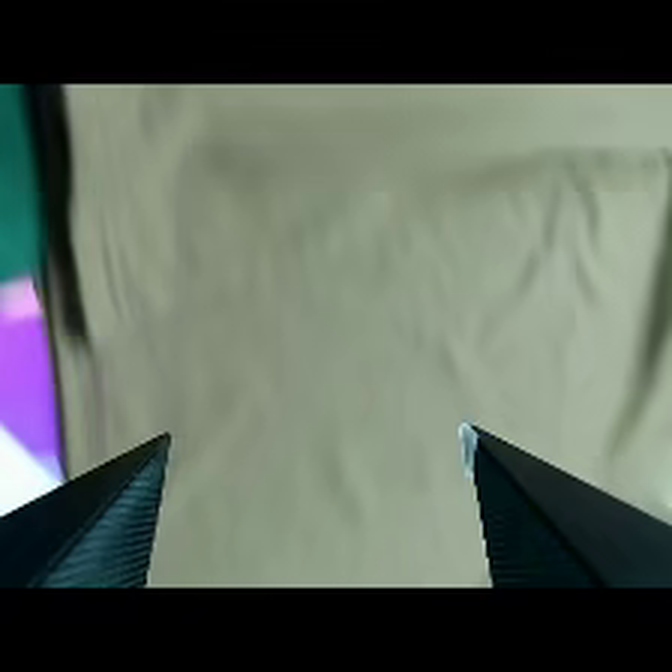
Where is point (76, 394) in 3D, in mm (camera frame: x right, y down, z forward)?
(-99, 20, 302)

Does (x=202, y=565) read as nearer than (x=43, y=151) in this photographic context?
No

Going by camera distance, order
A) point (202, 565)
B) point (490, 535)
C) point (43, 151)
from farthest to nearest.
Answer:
point (202, 565) → point (43, 151) → point (490, 535)

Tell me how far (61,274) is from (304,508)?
0.197 m

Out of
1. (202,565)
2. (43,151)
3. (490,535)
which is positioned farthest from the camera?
(202,565)

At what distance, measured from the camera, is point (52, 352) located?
0.290 m

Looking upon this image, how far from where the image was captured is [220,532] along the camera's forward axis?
377 millimetres

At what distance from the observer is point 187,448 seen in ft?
1.144

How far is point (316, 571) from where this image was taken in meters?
0.424

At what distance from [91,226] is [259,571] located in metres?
0.215

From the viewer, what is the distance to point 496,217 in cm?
44.0

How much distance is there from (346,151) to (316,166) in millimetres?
20

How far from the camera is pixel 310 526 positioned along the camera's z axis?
41.4cm

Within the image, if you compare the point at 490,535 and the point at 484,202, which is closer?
the point at 490,535

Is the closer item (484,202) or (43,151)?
(43,151)

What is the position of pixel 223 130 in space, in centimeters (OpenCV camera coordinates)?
(-3.9, -9.3, 31.0)

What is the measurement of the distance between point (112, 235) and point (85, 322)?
3.7 cm

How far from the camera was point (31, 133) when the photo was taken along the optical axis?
262 mm

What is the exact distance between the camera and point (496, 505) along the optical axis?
106mm

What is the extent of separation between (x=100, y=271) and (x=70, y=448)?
3.05 inches

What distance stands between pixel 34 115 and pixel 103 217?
0.045 m

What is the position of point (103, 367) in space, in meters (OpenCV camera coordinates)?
(-0.089, 0.009, 0.307)

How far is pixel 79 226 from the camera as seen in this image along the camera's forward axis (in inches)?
11.11
